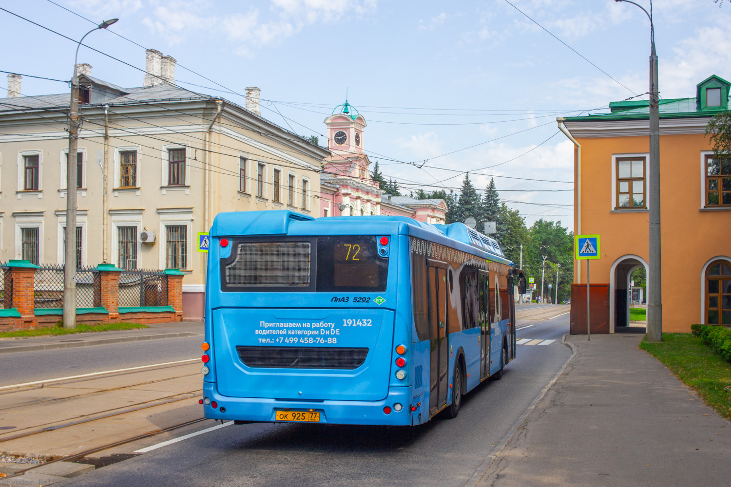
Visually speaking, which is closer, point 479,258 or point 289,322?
point 289,322

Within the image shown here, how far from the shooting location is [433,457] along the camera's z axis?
7.01 meters

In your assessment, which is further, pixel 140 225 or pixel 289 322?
pixel 140 225

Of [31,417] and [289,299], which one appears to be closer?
[289,299]

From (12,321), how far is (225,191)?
14760 mm

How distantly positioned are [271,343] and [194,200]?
27066mm

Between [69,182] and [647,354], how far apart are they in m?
17.2

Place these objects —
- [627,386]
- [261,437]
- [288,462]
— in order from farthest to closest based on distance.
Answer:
[627,386], [261,437], [288,462]

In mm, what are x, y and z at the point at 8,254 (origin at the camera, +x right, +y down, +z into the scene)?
(-18992, 583, 36531)

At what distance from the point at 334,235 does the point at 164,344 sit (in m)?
14.6

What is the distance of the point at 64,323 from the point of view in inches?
845

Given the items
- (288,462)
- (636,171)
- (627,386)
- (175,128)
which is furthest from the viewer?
(175,128)

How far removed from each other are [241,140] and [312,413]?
29867 mm

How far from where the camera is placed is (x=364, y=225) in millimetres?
7254

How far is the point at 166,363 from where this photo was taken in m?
15.2

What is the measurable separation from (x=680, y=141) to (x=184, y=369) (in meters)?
21.1

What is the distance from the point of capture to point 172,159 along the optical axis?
1331 inches

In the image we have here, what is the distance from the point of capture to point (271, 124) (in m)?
37.8

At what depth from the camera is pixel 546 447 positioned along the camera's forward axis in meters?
7.00

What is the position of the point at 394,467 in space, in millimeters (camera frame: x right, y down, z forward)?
(284, 2155, 6617)

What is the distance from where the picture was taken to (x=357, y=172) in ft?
202

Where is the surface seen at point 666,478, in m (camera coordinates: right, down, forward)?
(2.55, 1.99, 5.82)

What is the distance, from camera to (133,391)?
36.3 ft
